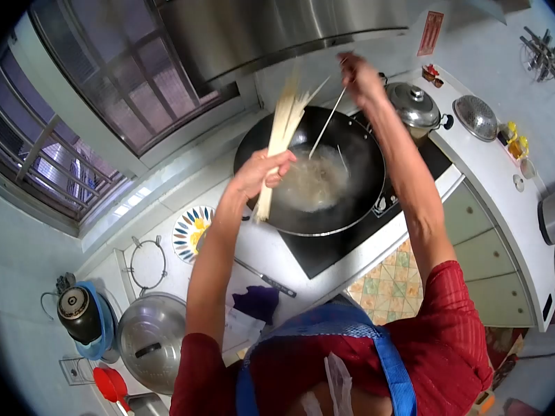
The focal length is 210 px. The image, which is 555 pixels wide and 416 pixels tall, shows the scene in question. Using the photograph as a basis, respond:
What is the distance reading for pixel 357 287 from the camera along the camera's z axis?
49.29 inches

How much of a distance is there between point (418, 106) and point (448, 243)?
1.814ft

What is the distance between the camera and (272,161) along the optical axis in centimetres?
37.2

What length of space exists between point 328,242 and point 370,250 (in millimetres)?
207

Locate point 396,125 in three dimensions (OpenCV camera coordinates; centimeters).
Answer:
(18.2, -12.8, 27.4)

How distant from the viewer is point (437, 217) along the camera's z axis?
10.17 inches

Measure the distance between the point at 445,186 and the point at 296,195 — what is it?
616 millimetres

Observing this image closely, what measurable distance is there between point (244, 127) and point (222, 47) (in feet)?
1.263

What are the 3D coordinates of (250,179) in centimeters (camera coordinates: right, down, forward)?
(-4.7, -4.9, 36.7)

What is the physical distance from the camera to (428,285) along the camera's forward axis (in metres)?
0.214

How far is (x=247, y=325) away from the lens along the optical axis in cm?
54.4

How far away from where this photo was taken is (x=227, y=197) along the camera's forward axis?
36.1 centimetres

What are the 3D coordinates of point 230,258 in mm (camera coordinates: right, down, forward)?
(-83, 89, 362)

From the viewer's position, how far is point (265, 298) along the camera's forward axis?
0.614m

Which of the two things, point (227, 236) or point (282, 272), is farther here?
point (282, 272)

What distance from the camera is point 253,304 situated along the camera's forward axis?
1.998ft

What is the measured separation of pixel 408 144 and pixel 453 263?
0.190 m

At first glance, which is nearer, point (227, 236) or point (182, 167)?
point (227, 236)

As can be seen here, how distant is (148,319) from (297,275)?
537 mm

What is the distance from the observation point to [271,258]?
66.4 centimetres

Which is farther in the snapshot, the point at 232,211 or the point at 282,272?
the point at 282,272
